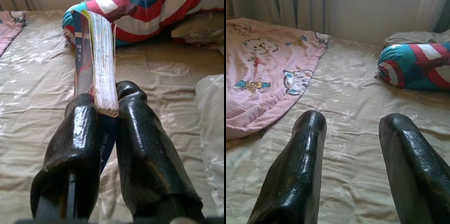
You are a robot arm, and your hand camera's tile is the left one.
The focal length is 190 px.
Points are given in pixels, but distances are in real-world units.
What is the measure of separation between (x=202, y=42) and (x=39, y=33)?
78.6cm

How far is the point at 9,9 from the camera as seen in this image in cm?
121.3

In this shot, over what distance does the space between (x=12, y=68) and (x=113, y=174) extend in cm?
62.2

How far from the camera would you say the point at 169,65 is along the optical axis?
2.333 ft

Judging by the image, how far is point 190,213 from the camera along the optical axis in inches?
2.60

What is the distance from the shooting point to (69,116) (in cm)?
6.8

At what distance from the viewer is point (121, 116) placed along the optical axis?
0.247 ft

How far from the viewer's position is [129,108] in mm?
75

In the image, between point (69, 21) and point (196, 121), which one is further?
point (69, 21)

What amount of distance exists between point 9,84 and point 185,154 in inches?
25.01

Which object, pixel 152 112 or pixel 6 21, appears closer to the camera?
pixel 152 112

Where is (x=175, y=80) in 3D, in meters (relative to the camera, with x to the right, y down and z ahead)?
(0.217, -0.108, 0.653)

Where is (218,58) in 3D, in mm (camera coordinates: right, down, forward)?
(401, -203, 728)

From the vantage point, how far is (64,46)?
33.21 inches

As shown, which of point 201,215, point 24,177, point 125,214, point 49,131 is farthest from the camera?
point 49,131

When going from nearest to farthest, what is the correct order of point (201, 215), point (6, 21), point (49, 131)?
1. point (201, 215)
2. point (49, 131)
3. point (6, 21)

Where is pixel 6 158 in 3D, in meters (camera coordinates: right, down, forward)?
(-0.273, 0.119, 0.458)

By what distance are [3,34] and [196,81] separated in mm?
936

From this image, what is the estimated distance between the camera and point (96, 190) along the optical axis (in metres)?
0.075

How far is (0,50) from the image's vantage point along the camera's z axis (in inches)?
32.46

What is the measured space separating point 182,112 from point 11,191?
1.605ft

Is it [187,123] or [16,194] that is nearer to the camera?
[16,194]

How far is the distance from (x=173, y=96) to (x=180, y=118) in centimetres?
9.0
